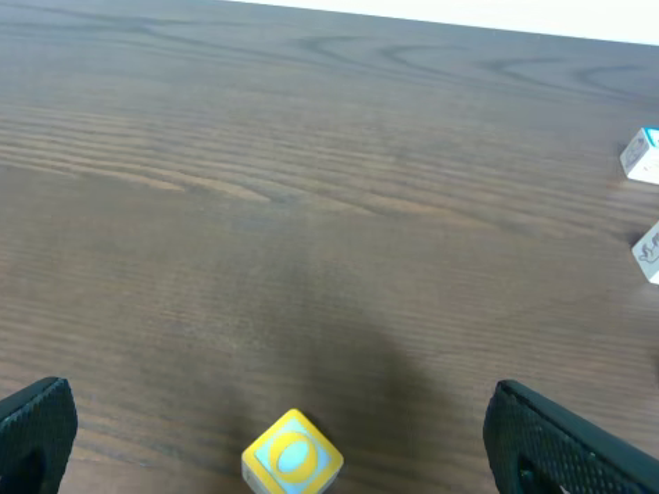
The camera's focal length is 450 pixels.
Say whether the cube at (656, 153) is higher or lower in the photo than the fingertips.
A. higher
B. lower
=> A. higher
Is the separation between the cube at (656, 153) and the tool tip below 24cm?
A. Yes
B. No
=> B. No
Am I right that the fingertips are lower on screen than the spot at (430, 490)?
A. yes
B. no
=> B. no
